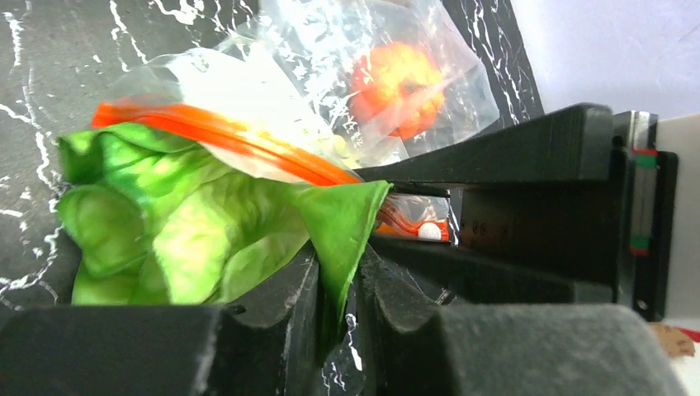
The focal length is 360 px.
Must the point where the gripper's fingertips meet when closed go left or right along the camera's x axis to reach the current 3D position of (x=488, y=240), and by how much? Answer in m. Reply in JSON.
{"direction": "right", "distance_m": 0.069}

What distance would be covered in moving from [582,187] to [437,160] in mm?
50

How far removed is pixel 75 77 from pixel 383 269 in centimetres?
20.1

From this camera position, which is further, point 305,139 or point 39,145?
point 39,145

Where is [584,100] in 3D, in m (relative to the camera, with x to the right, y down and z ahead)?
(0.400, -0.168, 0.585)

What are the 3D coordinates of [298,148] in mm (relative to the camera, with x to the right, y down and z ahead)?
(-18, -21, 141)

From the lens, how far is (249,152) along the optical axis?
13.0 centimetres

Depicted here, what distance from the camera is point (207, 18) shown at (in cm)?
24.4

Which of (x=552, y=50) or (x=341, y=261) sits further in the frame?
(x=552, y=50)

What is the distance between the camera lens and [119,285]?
0.499 feet

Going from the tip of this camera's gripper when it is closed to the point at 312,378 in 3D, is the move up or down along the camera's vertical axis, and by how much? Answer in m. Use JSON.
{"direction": "down", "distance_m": 0.028}

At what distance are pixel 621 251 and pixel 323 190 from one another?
0.090 m

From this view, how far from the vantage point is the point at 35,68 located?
183 mm

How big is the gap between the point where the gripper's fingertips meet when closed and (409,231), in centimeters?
4.6

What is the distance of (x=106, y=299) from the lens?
0.153m

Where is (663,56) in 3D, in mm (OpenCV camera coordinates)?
(456, -207, 503)

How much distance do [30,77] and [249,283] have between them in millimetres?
163

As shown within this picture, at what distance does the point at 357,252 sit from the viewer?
0.354 feet

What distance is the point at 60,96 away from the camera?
188mm

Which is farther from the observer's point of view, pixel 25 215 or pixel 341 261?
pixel 25 215

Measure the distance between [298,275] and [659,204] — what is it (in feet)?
0.339

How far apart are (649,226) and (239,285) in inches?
5.28

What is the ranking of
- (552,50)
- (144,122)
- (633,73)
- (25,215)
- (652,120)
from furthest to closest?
1. (552,50)
2. (633,73)
3. (25,215)
4. (144,122)
5. (652,120)

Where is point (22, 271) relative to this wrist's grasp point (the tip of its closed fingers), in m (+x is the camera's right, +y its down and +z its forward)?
(-0.155, 0.016, 0.023)

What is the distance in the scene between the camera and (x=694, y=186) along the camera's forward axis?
0.309 feet

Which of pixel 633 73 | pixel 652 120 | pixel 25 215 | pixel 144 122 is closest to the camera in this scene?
pixel 652 120

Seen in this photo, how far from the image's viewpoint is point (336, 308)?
0.113 m
